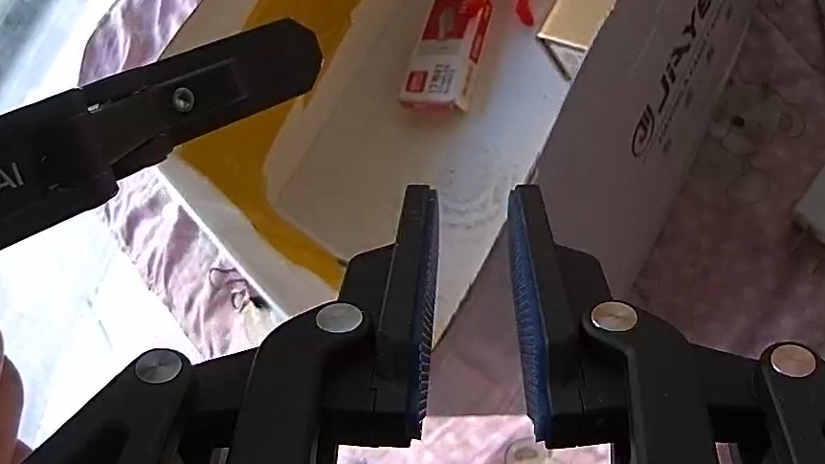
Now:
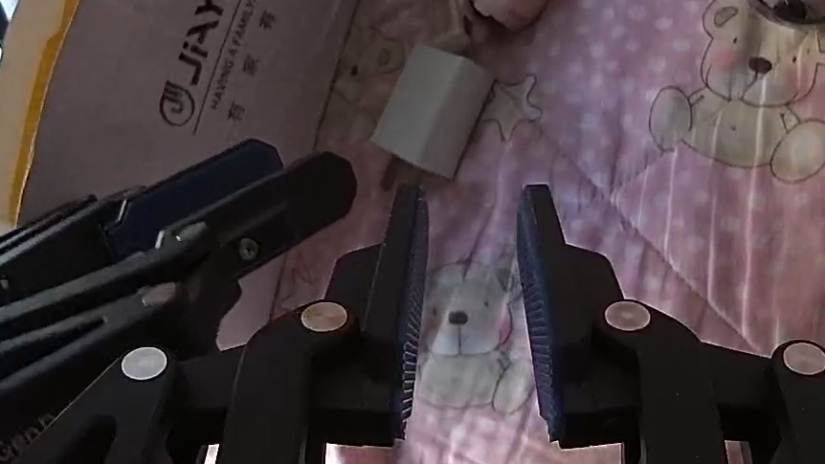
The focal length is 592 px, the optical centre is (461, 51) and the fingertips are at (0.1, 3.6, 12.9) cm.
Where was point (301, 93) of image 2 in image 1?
[698, 134]
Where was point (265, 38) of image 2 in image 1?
[703, 72]
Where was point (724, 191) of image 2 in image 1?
out of view
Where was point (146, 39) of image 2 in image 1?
[651, 52]
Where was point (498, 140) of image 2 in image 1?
out of view
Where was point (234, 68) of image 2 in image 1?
[681, 99]
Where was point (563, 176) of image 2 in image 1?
out of view
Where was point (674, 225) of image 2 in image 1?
out of view
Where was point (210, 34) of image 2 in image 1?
[682, 59]
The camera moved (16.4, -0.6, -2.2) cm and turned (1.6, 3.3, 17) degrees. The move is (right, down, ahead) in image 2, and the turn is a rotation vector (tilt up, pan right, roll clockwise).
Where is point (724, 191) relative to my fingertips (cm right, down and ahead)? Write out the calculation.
Match in image 1: out of view, so can't triangulate
Estimated depth ≈ 15.7 cm
Right of the camera ≈ 7.7 cm
Down from the camera ≈ 4.1 cm
Offset = (right, down, depth) - fingertips = (7.7, 4.1, 15.7) - (0.1, 3.6, 12.9) = (7.6, 0.5, 2.8) cm
Is that point where the fingertips would close? no
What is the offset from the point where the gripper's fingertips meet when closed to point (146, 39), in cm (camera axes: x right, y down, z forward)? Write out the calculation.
Match in image 1: (651, 52)
Lens distortion: too large to triangulate
Estimated depth ≈ 19.9 cm
Right of the camera ≈ -11.8 cm
Down from the camera ≈ -0.4 cm
Offset = (right, down, depth) - fingertips = (-11.8, -0.4, 19.9) - (0.1, 3.6, 12.9) = (-11.9, -4.0, 7.0) cm
Is that point where the fingertips would close? no
